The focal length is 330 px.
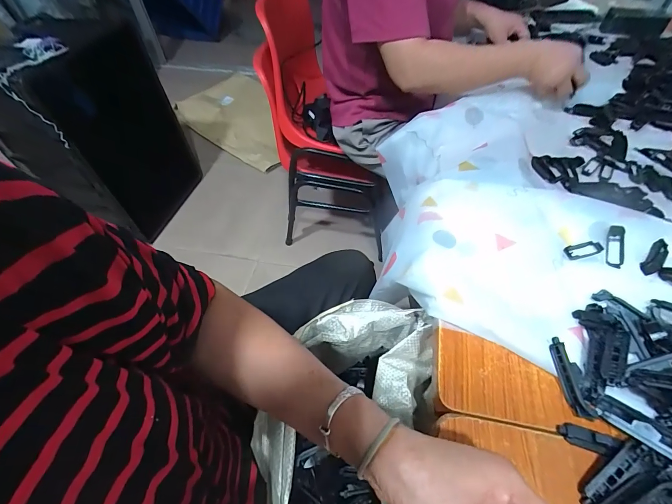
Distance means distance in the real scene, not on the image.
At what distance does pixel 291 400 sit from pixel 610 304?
36.3cm

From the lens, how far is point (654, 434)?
0.290 meters

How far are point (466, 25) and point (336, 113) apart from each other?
38.4 cm

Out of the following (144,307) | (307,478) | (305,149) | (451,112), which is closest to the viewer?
(144,307)

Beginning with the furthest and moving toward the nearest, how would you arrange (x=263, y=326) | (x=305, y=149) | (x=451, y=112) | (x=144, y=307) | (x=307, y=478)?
(x=305, y=149) → (x=451, y=112) → (x=307, y=478) → (x=263, y=326) → (x=144, y=307)

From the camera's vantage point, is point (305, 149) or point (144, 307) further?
point (305, 149)

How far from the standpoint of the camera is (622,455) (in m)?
0.283

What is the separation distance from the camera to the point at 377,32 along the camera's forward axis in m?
0.774

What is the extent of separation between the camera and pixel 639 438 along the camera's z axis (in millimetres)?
289

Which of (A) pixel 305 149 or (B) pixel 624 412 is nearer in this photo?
(B) pixel 624 412

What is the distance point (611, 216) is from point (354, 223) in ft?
2.858

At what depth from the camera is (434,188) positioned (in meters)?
0.511

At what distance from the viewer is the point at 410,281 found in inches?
16.73

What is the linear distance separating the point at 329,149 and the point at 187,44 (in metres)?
1.575

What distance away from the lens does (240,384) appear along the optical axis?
28.7 cm

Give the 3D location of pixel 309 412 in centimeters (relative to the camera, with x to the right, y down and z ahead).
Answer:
(-2.1, 12.9, 26.4)

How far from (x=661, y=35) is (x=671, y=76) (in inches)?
9.72

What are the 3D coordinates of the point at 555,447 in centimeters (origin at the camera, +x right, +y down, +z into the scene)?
(20.2, 18.0, 30.2)

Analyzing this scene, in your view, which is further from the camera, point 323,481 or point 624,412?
point 323,481

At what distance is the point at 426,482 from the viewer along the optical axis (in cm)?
20.9

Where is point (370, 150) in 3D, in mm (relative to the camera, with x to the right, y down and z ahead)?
(80, -241, 787)

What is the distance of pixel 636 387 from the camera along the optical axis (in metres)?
0.312

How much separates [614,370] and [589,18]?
99.6 centimetres
